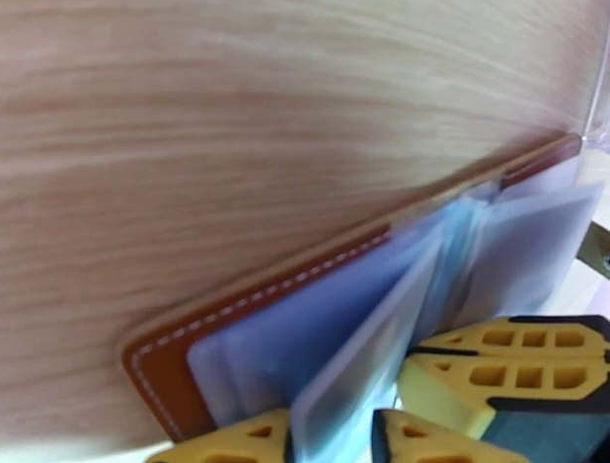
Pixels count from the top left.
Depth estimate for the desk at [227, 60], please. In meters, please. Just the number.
0.050
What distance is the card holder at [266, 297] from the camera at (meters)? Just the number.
0.076
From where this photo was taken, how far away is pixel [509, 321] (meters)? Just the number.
0.123
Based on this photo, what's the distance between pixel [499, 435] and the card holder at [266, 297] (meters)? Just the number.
0.069
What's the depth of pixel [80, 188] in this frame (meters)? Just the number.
0.048
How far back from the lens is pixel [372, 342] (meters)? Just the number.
0.088
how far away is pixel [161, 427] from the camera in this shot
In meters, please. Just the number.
0.083
